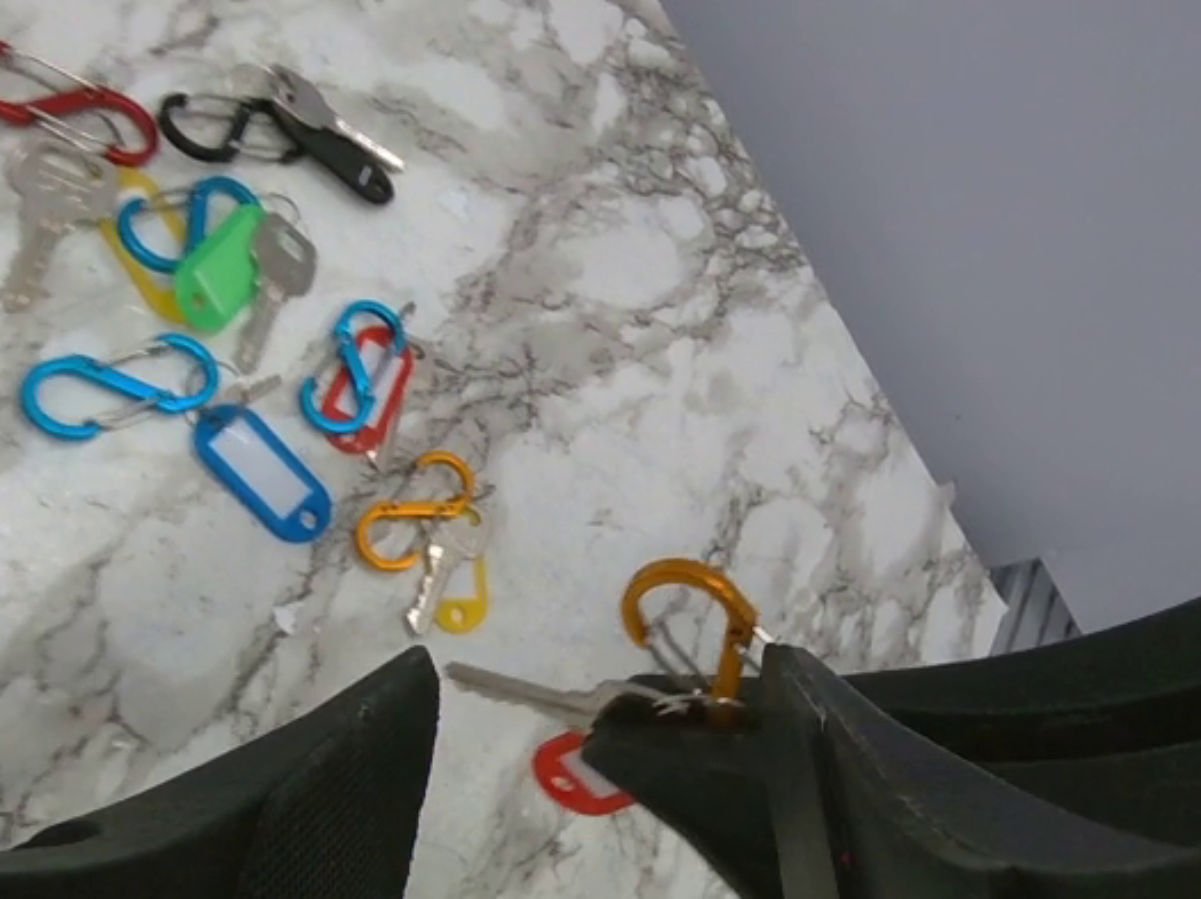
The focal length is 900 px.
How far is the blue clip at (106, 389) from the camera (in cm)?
23.4
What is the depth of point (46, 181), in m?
0.245
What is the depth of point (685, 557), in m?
0.397
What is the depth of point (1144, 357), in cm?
50.8
